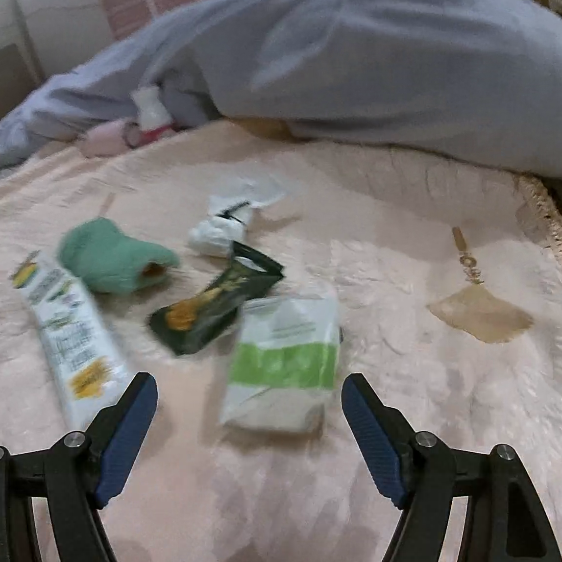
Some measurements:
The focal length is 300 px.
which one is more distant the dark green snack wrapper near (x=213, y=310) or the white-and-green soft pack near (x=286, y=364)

In terms of distance to the camera, between the dark green snack wrapper near (x=213, y=310) and the white-and-green soft pack near (x=286, y=364) the larger belongs to the dark green snack wrapper.

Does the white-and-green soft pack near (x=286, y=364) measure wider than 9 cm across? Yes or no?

no

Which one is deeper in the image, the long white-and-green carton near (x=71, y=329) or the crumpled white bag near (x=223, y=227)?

Out of the crumpled white bag near (x=223, y=227) and the long white-and-green carton near (x=71, y=329), the one further from the camera is the crumpled white bag.

